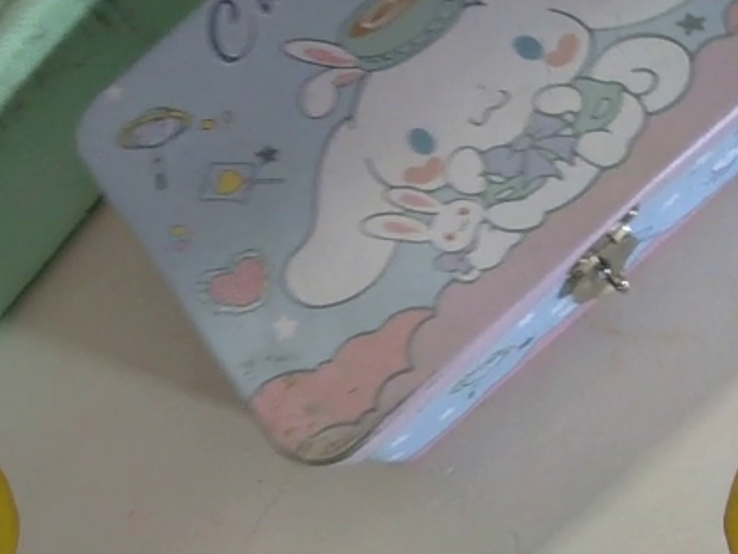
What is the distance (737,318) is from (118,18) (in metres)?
0.22

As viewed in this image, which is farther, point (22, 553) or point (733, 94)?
point (22, 553)

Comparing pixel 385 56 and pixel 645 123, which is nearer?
pixel 645 123

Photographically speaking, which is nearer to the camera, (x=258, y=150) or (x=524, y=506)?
(x=258, y=150)

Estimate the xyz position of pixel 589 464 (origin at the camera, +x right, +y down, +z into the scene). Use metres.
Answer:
(0.064, 0.054, 0.211)

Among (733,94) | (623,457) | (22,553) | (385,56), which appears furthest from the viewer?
(22,553)

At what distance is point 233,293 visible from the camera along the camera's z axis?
175 mm

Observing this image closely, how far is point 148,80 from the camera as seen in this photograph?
0.657 feet

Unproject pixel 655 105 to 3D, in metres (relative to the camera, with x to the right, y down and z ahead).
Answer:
(0.064, -0.039, 0.158)

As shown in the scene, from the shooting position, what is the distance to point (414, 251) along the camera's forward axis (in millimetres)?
164

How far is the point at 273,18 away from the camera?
19.3 cm

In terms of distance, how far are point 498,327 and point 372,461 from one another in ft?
0.30

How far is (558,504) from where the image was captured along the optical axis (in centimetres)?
21.0

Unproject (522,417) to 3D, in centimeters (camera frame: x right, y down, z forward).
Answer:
(4.7, 4.2, 21.9)

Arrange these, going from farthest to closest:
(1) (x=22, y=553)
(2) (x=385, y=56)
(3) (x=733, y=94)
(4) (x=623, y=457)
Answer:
(1) (x=22, y=553)
(4) (x=623, y=457)
(2) (x=385, y=56)
(3) (x=733, y=94)

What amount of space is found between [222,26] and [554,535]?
6.85 inches

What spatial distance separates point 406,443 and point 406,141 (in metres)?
0.08

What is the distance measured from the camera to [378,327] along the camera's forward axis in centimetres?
16.2

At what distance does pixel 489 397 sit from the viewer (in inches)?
8.80

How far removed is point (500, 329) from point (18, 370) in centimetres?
20.5

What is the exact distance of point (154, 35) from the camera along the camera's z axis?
0.25 metres

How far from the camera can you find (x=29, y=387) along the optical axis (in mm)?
273
